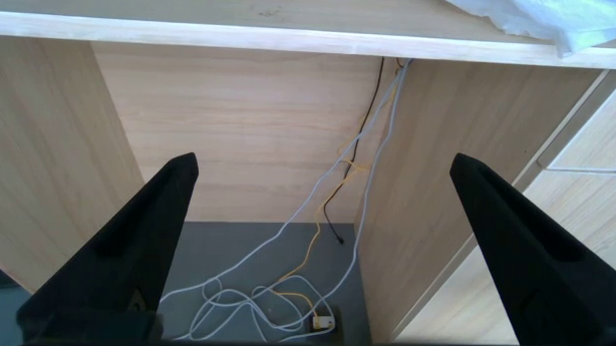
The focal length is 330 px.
**Work out how far the surface at (548, 171) is from the camera's viewpoint.**
39.8 cm.

**Which is the more distant of the surface at (526, 174) and the surface at (258, 52)?**
The surface at (258, 52).

**distance camera the surface at (525, 38)**
26.5 cm.

**Find the distance between the surface at (504, 259) and the camera.**
10.0 cm.

**Tell me which of the surface at (305, 69) and the surface at (457, 145) is more distant from the lens.**
The surface at (305, 69).

**Please determine how far apart the surface at (504, 259) and the surface at (305, 69) are.**
77.2 cm.

